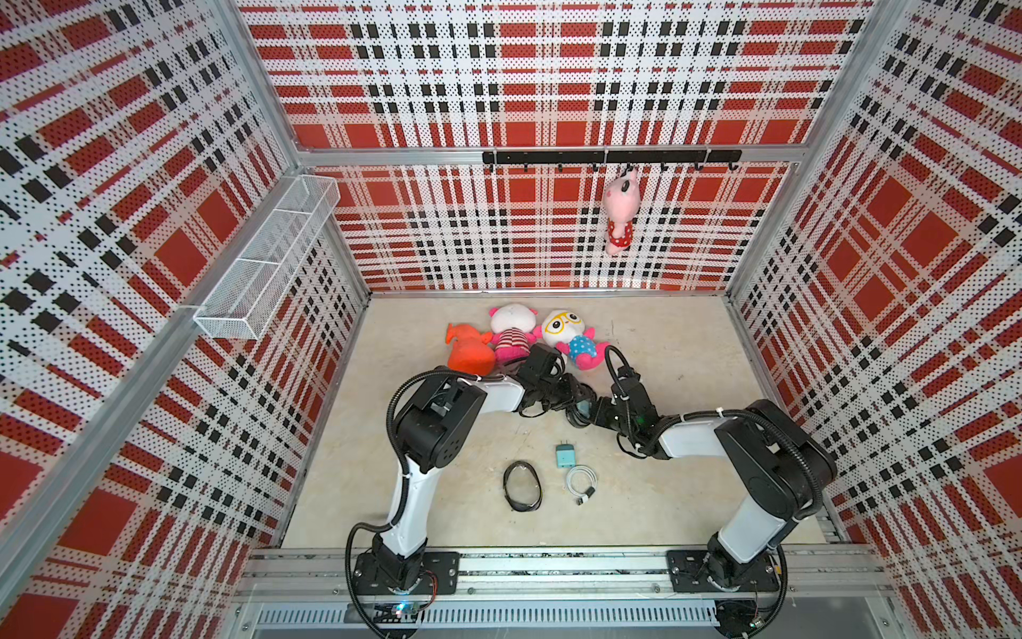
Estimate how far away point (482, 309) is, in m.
1.197
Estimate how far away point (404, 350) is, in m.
1.106
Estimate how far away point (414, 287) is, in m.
1.258
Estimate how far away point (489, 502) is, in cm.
83.8
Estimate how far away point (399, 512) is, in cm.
59.6
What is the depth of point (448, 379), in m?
0.599
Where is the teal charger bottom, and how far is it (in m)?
(566, 455), 0.882 m
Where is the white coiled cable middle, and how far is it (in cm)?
(583, 498), 82.8 cm
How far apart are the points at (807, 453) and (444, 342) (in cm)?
87.2
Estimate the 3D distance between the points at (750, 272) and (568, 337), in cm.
60.4
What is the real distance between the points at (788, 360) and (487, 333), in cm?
80.7
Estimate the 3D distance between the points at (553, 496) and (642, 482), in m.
0.203
